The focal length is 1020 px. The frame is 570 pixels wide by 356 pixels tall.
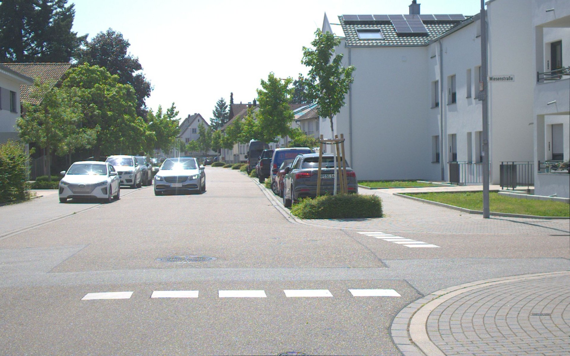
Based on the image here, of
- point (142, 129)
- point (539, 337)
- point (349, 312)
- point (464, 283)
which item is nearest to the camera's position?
point (539, 337)

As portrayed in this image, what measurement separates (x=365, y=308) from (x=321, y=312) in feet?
1.70

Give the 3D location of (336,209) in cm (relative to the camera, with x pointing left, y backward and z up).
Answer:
(-126, -2403, -81)

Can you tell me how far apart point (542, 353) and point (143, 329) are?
3.31 metres

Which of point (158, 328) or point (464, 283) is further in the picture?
point (464, 283)

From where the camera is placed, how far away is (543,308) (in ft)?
32.2

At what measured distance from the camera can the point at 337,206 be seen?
2403cm

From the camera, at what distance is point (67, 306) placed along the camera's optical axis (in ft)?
33.4

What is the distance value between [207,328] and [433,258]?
614cm

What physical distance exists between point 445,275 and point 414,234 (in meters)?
6.29

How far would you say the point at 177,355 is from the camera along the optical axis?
25.4ft

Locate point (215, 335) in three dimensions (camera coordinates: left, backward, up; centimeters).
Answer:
(56, -850, -134)

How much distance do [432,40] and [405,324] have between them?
4731cm

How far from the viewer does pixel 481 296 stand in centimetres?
1067

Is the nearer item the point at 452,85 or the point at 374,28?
the point at 452,85

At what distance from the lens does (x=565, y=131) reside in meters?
35.6

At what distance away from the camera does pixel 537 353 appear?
7729 mm

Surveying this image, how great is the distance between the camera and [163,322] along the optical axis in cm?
907

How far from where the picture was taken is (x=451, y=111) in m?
51.3

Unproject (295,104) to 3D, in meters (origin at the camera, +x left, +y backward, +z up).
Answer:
(-0.58, -49.04, 3.36)

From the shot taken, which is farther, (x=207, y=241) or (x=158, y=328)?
(x=207, y=241)

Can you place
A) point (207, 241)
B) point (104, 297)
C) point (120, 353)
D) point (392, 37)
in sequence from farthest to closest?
point (392, 37)
point (207, 241)
point (104, 297)
point (120, 353)

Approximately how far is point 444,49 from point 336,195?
31132 millimetres
